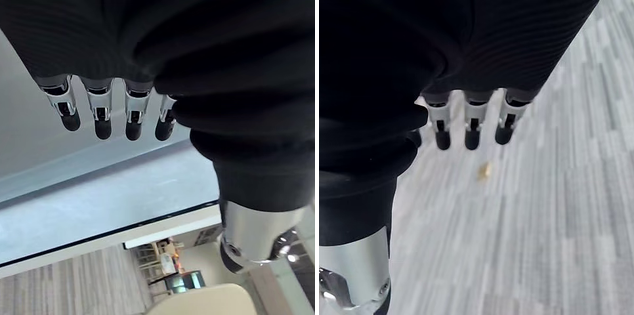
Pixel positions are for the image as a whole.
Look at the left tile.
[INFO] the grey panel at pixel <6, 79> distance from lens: 6.3 inches
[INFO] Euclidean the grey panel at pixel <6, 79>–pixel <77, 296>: 49.7 inches
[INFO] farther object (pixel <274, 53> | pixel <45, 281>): pixel <45, 281>
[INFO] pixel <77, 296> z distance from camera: 41.4 inches
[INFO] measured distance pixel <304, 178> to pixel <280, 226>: 1.8 inches
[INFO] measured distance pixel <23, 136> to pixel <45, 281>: 37.3 inches
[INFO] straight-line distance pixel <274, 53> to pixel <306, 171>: 1.7 inches
